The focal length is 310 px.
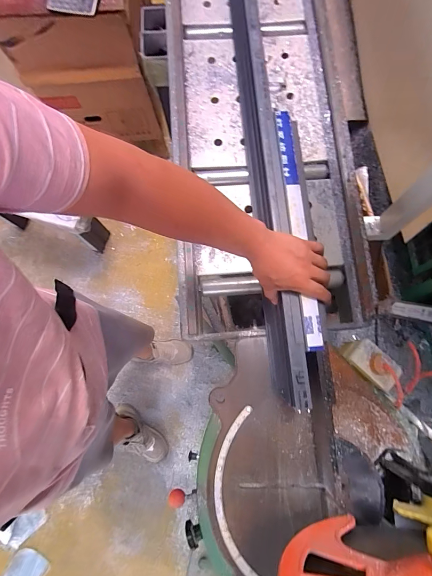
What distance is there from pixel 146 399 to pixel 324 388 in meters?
0.995

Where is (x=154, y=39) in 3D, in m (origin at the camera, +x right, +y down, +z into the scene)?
(-0.183, -0.773, 1.021)

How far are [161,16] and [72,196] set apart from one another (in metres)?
1.012

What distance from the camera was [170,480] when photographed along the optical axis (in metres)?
1.239

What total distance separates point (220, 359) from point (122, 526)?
2.474ft

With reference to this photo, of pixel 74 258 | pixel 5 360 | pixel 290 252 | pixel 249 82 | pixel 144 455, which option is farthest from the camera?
pixel 74 258

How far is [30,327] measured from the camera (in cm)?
30.7

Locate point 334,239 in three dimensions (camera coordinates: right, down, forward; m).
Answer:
(0.261, -0.101, 0.656)

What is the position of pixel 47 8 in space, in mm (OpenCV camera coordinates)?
(-450, -754, 914)

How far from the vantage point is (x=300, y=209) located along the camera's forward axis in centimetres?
53.9

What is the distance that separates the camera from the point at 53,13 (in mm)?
918

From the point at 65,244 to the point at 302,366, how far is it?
1291 mm

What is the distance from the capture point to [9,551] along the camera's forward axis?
3.967ft

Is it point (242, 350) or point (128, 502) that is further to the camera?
point (128, 502)

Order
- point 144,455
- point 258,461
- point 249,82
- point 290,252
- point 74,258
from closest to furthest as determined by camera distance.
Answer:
point 290,252, point 258,461, point 249,82, point 144,455, point 74,258

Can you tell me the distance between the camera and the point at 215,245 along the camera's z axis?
455 mm

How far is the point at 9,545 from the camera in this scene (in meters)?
1.217

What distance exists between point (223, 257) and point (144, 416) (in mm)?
956

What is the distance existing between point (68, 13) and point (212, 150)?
2.032 feet

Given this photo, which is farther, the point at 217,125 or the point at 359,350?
the point at 217,125

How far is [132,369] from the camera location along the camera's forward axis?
1.356 metres

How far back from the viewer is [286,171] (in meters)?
0.558

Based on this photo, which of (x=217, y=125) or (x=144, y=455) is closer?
(x=217, y=125)
